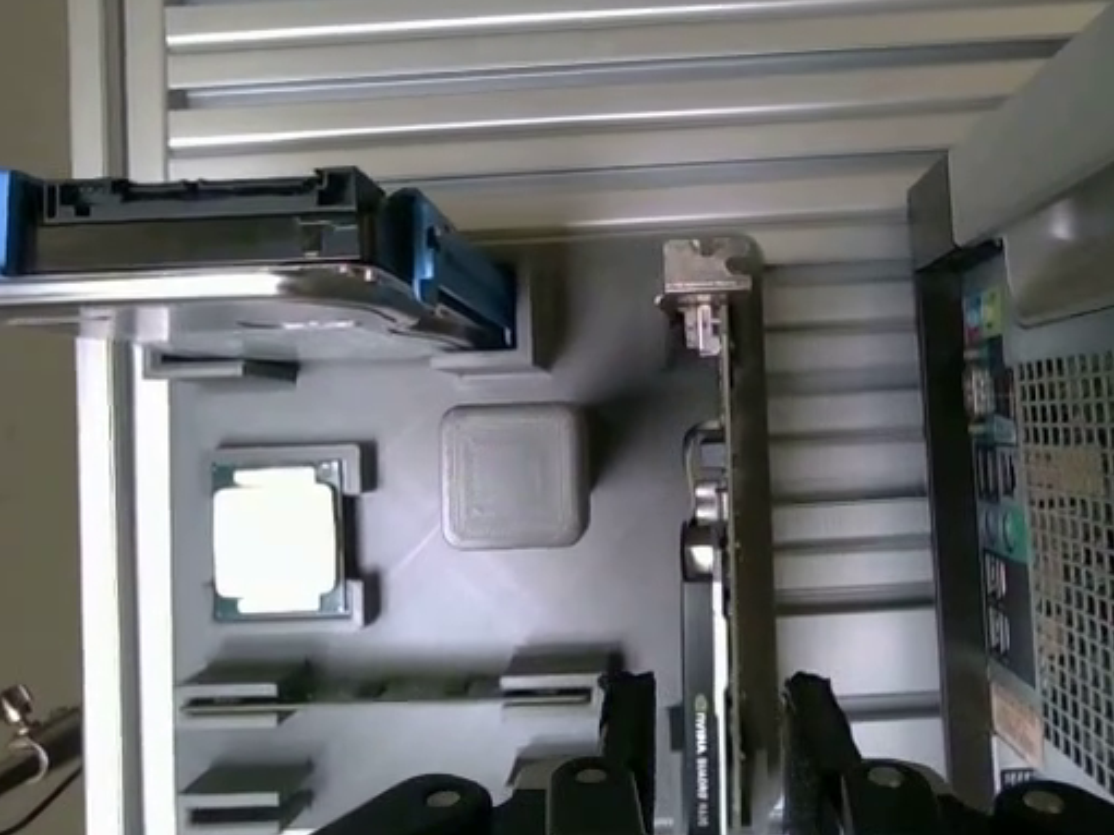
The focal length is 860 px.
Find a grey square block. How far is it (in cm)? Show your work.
Position in the image: (517, 456)
Edge pixels: (443, 476), (587, 476)
Size in pixels = 587 - 443 = 144 px
Real size ≈ 2.9 cm
Distance = focal length * real size / size in pixels = 860 * 2.9 / 144 = 17.3 cm
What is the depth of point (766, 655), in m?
0.31
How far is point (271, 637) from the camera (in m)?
0.31
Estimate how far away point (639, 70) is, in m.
0.32
